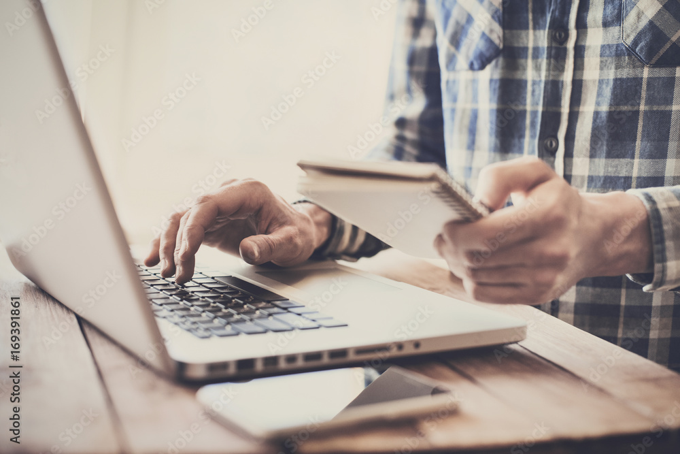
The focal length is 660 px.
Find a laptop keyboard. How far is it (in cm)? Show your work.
Pixel: (226, 305)
Endpoints: (145, 289), (345, 324)
Apparent size = √((345 − 145)² + (324 − 289)²) = 203 px
True size ≈ 14.1 cm
Depth = focal length × true size / apparent size = 660 × 14.1 / 203 = 45.8 cm
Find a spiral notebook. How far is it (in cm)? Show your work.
Pixel: (390, 199)
Endpoints: (299, 180), (488, 214)
Apparent size = √((488 − 299)² + (214 − 180)²) = 192 px
True size ≈ 12.1 cm
Depth = focal length × true size / apparent size = 660 × 12.1 / 192 = 41.6 cm
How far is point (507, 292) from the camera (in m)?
0.486
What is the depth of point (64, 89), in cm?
35.0
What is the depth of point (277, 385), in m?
0.377
